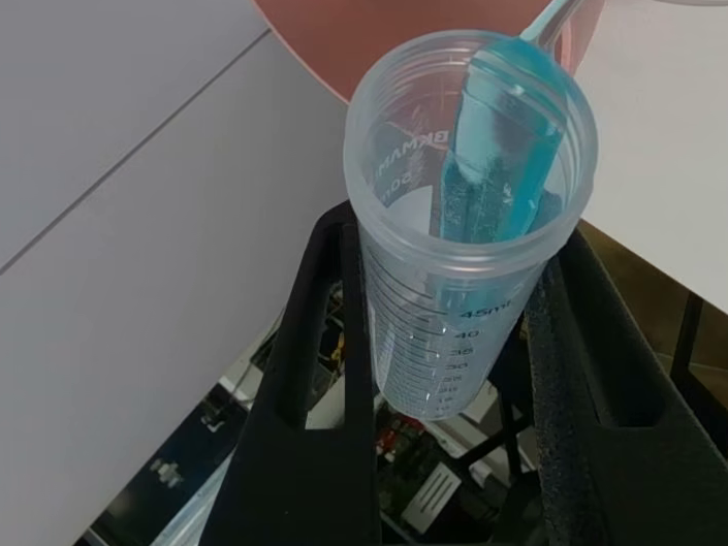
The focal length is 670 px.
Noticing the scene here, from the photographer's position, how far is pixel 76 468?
1.845ft

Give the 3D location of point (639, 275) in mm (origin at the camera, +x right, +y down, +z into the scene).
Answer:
(730, 5, 1734)

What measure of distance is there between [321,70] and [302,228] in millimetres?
394

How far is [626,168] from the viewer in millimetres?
314

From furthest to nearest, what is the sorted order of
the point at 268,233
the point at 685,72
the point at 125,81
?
1. the point at 268,233
2. the point at 125,81
3. the point at 685,72

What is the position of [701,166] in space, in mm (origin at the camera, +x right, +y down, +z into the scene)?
(146, -46, 280)

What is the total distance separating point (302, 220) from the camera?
651 millimetres

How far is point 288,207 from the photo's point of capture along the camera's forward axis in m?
0.612

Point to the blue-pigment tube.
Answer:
[457, 221]

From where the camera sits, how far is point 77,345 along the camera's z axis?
18.17 inches

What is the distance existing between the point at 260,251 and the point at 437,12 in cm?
38.1

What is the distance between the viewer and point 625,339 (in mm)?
90

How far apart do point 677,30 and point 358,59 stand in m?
0.123

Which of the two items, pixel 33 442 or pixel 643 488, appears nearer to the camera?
pixel 643 488

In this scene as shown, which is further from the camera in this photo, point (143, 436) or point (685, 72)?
point (143, 436)

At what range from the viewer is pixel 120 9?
12.57 inches

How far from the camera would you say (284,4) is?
26.4 centimetres

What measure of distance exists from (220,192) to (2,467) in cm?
24.1
